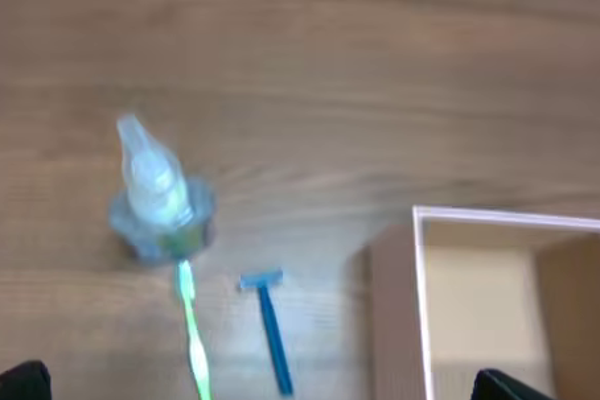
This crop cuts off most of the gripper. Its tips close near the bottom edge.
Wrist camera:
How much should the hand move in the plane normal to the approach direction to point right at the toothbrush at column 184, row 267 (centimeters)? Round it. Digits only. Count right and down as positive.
[-8, 14]
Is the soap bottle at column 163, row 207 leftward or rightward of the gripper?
left
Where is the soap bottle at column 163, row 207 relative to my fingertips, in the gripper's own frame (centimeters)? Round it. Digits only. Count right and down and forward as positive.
[-7, 5, 21]
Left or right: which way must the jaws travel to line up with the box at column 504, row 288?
right
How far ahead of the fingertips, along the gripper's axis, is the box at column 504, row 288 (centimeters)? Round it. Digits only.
30
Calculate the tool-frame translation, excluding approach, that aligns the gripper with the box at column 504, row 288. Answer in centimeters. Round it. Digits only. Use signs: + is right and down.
[25, 18]
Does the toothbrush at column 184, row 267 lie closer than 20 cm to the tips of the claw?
Nope
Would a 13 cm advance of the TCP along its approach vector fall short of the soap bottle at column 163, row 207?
Yep
